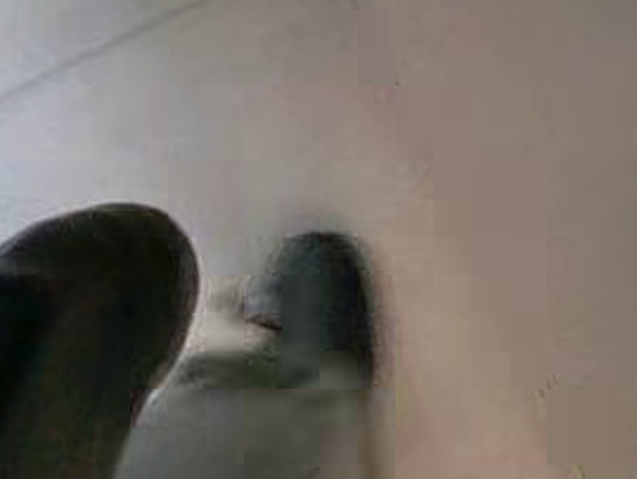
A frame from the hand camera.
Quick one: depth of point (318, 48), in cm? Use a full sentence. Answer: The range from the camera to point (318, 48) is 59.5 cm.
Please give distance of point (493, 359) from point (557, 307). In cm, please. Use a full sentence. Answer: The actual distance between point (493, 359) and point (557, 307) is close to 5.3 cm.
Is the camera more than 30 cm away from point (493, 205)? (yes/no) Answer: Yes
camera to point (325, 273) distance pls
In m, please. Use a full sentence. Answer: The z-distance from the camera to point (325, 273) is 0.597 m.
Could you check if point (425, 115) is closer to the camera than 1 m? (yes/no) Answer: Yes
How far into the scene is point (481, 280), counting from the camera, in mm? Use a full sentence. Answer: The z-distance from the camera to point (481, 280) is 612 mm.
